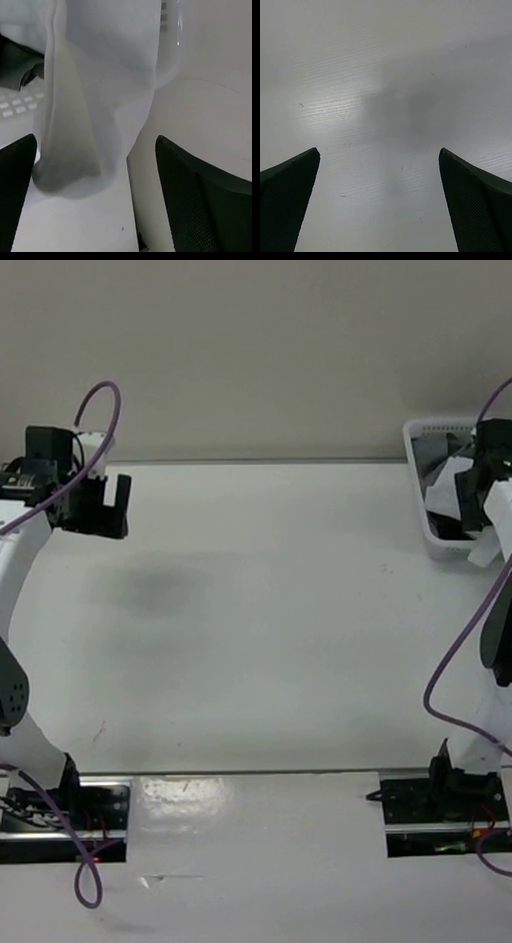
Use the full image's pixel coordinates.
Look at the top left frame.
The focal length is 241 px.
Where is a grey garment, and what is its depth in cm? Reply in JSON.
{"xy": [16, 65], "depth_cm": 22.1}
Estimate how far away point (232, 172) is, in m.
0.238
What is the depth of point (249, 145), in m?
0.213
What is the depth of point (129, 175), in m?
0.450
